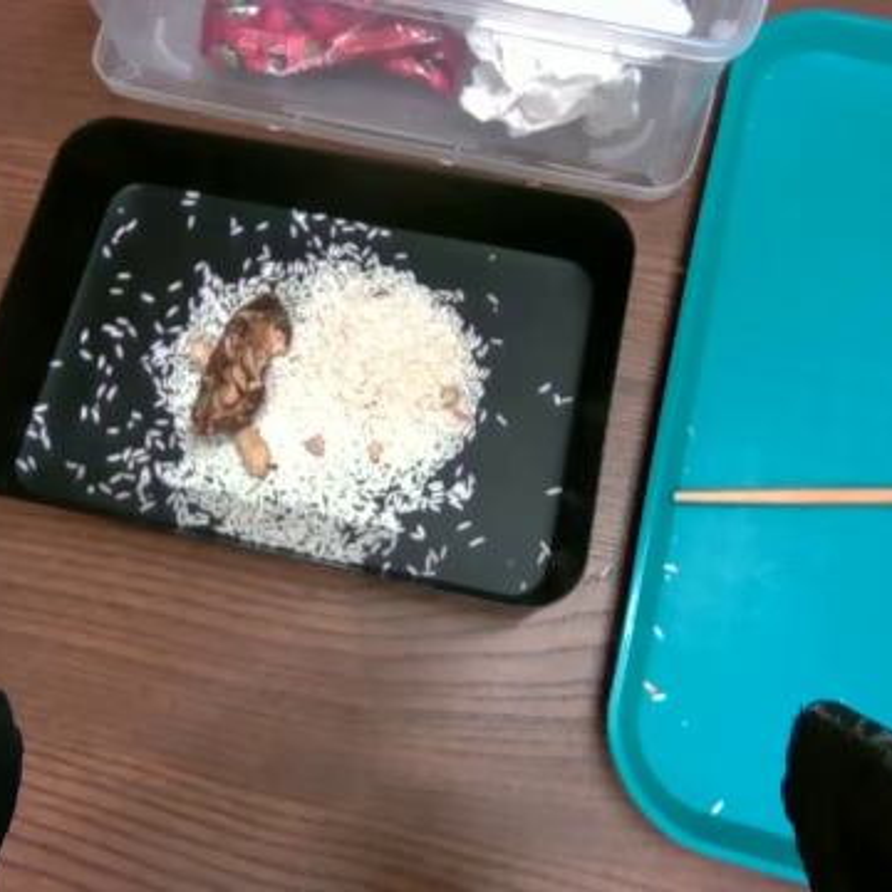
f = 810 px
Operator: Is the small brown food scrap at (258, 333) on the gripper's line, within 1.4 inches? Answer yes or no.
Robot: No.
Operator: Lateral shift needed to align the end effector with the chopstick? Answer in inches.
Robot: right: 7.7
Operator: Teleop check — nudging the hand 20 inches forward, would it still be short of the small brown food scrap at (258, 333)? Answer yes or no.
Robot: No.
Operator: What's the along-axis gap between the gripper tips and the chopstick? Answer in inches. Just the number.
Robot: 9.4
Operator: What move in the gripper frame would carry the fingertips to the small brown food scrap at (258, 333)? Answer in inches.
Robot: left: 2.6 / down: 1.7 / forward: 11.1
